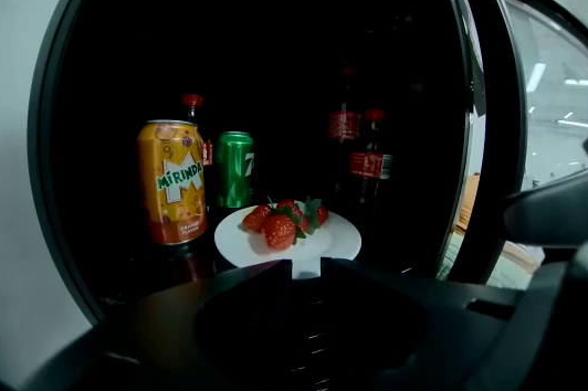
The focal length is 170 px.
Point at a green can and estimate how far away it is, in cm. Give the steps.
Pixel: (235, 170)
Endpoints: (216, 170), (252, 170)
Size in pixels = 252 - 216 = 36 px
True size: about 5.3 cm
Depth = focal length * true size / size in pixels = 170 * 5.3 / 36 = 25.0 cm
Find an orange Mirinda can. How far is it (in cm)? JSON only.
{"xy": [171, 181], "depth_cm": 11.7}
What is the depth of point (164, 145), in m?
0.11
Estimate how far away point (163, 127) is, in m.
0.11
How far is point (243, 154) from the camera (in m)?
0.23
